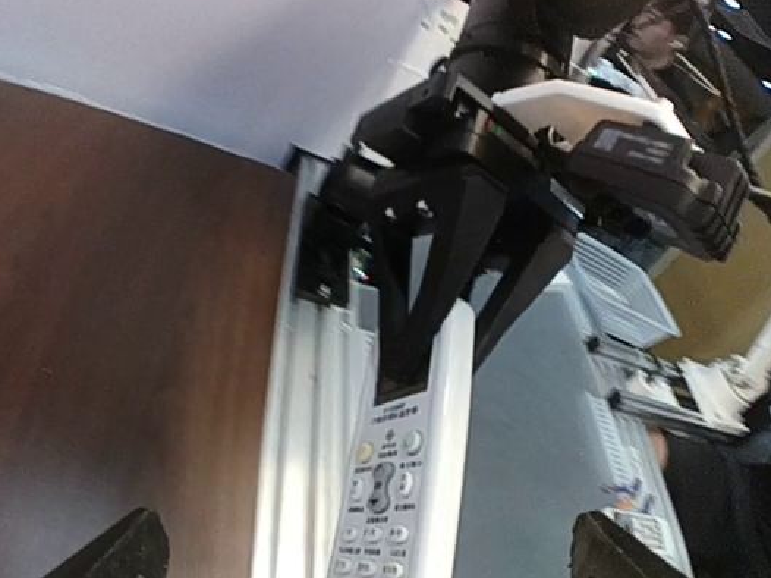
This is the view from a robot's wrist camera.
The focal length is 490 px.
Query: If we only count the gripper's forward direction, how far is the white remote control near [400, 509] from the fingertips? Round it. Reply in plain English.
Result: The fingertips would come level with the white remote control near [400, 509] after a forward move of 3 centimeters.
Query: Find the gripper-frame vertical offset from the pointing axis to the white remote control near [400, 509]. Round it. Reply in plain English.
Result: In the tool frame, the vertical correction needed to align with the white remote control near [400, 509] is 3 centimeters down.
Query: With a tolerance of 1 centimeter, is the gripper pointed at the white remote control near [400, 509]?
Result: No
